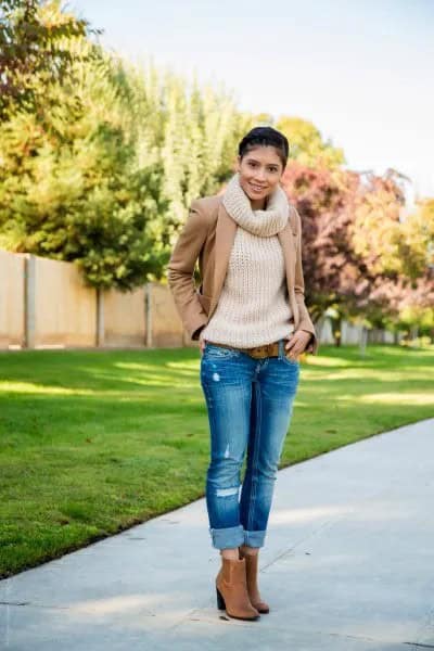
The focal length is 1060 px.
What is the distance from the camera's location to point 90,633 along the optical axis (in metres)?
3.90

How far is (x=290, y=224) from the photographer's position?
442 cm

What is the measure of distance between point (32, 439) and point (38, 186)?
664 inches

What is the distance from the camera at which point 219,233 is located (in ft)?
14.0

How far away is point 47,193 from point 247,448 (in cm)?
2218

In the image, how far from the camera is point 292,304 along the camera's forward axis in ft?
14.4

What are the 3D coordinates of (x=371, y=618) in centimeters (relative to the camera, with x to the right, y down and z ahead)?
(61, 115, 415)

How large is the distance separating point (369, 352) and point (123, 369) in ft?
80.4

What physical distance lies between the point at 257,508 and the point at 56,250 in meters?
22.8

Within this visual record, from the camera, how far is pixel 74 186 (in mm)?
26078

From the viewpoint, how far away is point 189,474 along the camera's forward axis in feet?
25.1

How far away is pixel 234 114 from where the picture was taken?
3641 centimetres

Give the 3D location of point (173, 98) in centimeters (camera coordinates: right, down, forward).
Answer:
(-145, -752, 3509)

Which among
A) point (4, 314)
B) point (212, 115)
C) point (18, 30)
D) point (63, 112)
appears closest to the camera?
point (18, 30)

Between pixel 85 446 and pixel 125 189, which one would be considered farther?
pixel 125 189

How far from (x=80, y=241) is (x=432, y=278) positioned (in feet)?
41.8

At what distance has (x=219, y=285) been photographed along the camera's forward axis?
13.9 ft

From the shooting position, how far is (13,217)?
87.7ft

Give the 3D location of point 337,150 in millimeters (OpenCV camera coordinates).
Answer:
(7267, -10526, 63719)

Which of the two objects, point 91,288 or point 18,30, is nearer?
point 18,30

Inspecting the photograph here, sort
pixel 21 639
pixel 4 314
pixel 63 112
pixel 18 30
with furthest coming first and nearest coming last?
pixel 63 112 → pixel 4 314 → pixel 18 30 → pixel 21 639

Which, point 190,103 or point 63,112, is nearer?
point 63,112

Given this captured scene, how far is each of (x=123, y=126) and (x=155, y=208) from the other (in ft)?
10.3
